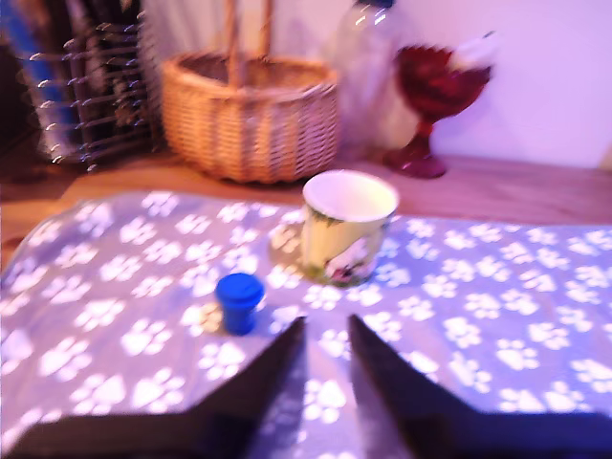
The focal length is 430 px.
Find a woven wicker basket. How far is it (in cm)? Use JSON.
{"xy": [251, 116], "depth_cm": 46.2}
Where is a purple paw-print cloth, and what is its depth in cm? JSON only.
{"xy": [477, 315], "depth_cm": 37.8}
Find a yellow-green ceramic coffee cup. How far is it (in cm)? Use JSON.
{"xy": [348, 227], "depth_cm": 34.6}
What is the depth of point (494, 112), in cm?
64.8
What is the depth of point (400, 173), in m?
0.60
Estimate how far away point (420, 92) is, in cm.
54.7
